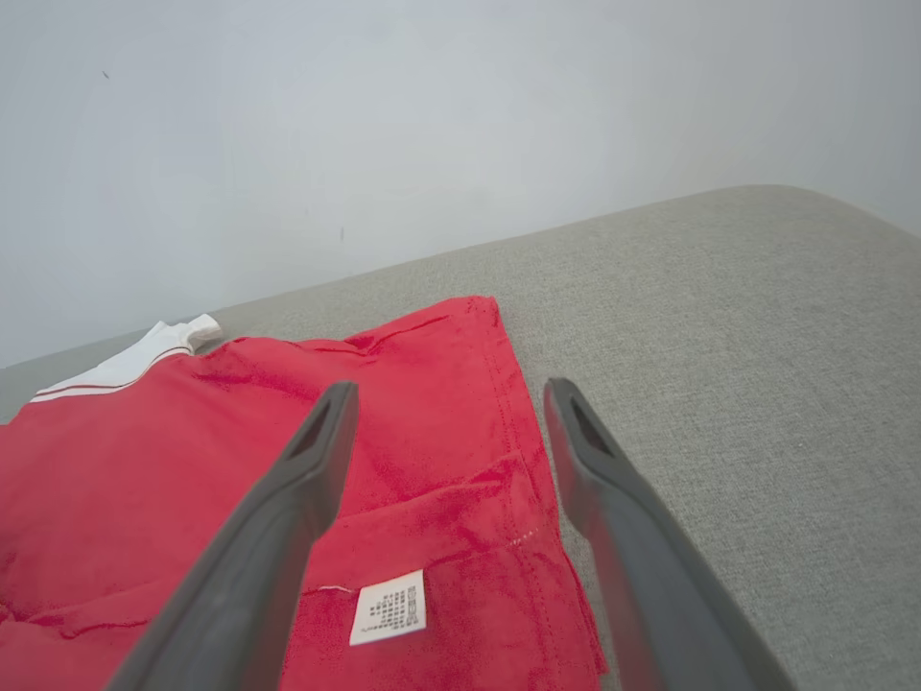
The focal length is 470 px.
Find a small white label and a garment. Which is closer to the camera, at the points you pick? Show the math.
Small white label: pixel (391, 617), depth ≈ 17.9 cm
Garment: pixel (106, 483), depth ≈ 26.7 cm
Depths: 17.9 < 26.7
Closer: small white label
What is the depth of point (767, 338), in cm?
25.7
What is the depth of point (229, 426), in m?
0.293
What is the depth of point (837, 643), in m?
0.148
